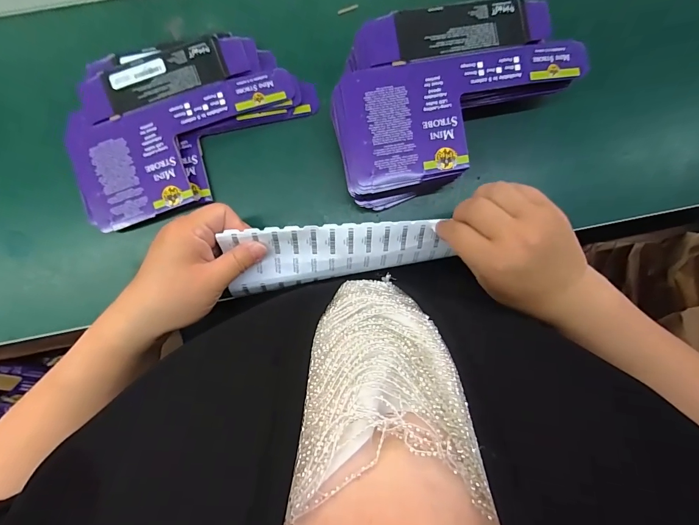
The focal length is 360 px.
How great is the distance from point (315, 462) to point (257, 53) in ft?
1.14

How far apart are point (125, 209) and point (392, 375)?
0.29 meters

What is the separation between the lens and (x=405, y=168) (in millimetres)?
302

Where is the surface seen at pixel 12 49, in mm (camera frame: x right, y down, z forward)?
(-324, -205, 377)

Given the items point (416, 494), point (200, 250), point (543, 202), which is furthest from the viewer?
point (200, 250)

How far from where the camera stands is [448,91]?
0.984 feet

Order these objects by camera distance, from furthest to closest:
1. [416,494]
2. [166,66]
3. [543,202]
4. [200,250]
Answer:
[166,66] → [200,250] → [543,202] → [416,494]

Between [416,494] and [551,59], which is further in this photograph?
[551,59]

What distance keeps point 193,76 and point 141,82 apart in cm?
4.8

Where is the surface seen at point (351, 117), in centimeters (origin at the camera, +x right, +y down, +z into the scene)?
(0.2, -12.1, 30.5)

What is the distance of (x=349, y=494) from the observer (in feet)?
0.58

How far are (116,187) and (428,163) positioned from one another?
0.937ft

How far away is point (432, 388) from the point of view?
0.20m

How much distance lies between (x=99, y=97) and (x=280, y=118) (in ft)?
0.53

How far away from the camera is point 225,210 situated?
301mm

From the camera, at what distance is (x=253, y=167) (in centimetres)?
36.6

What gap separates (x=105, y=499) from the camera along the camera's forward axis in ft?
0.60

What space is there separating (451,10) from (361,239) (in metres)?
0.20

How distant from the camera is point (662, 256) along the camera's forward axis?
1.445ft

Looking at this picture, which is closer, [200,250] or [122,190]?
[200,250]

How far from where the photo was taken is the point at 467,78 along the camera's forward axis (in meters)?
0.30

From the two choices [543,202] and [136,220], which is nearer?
[543,202]

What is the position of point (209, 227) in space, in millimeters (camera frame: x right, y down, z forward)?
(-109, -27, 292)
